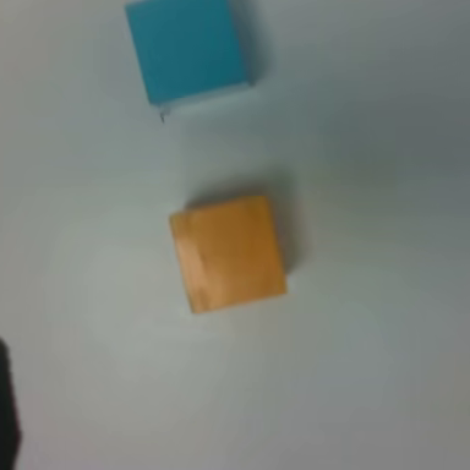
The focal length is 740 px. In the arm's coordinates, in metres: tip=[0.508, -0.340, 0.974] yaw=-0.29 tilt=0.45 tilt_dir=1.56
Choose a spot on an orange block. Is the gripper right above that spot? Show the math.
Orange block: pixel (227, 240)
Spot straight below the gripper: (294, 257)
Offset right in the picture: about -0.027 m
Offset up in the picture: about 0.010 m
Picture right, in the arm's axes = (cos(yaw), sin(yaw)) = (cos(-0.29), sin(-0.29)) = (0.958, -0.286)
Picture up, in the arm's axes = (-sin(yaw), cos(yaw)) = (0.286, 0.958)
Move = offset right * picture right + offset up * picture up = -0.027 * (0.958, -0.286) + 0.010 * (0.286, 0.958) = (-0.023, 0.017) m
New position = tip + move = (0.508, -0.340) + (-0.023, 0.017) = (0.485, -0.323) m
Length of the move = sqrt((-0.023)^2 + 0.017^2) = 0.029 m
Lined up (within 0.02 m)? 0.029 >= 0.02, so no
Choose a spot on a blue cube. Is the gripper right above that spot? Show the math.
Blue cube: pixel (187, 50)
Spot straight below the gripper: (294, 257)
Offset right in the picture: about -0.043 m
Offset up in the picture: about 0.087 m
Picture right, in the arm's axes = (cos(yaw), sin(yaw)) = (cos(-0.29), sin(-0.29)) = (0.958, -0.286)
Picture up, in the arm's axes = (-sin(yaw), cos(yaw)) = (0.286, 0.958)
Move = offset right * picture right + offset up * picture up = -0.043 * (0.958, -0.286) + 0.087 * (0.286, 0.958) = (-0.016, 0.096) m
New position = tip + move = (0.508, -0.340) + (-0.016, 0.096) = (0.492, -0.244) m
Length of the move = sqrt((-0.016)^2 + 0.096^2) = 0.097 m
Lined up (within 0.02 m)? 0.097 >= 0.02, so no
